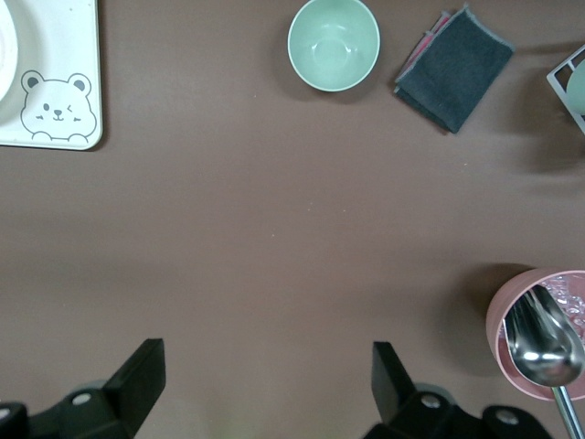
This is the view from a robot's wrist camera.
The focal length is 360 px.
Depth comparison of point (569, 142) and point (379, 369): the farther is point (569, 142).
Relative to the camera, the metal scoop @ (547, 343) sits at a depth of 51.0 cm.
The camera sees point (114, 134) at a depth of 53.5 cm.
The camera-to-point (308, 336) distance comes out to 58.5 cm.
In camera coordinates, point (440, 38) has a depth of 47.8 cm.
